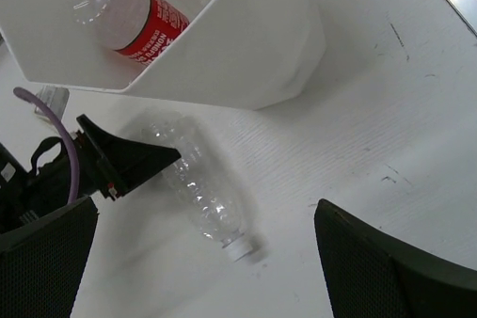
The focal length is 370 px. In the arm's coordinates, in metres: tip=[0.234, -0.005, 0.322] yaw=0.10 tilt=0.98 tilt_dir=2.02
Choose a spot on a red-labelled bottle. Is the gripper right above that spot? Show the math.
Red-labelled bottle: pixel (141, 27)
Going straight down, the gripper lands at: (337, 182)
Error right in the image ≈ -0.123 m
Error up in the image ≈ 0.132 m
Image right, in the arm's axes = (cos(yaw), sin(yaw)) = (cos(0.10), sin(0.10)) = (0.995, 0.100)
Image up, in the arm's axes = (-sin(yaw), cos(yaw)) = (-0.100, 0.995)
Move = error right × image right + error up × image up = -0.123 × (0.995, 0.100) + 0.132 × (-0.100, 0.995) = (-0.136, 0.119) m
Goal = tip + move = (0.234, -0.005) + (-0.136, 0.119) = (0.098, 0.114) m
Distance to move = √((-0.136)² + 0.119²) = 0.181 m
Lined up (within 0.02 m)? 0.181 ≥ 0.02, so no
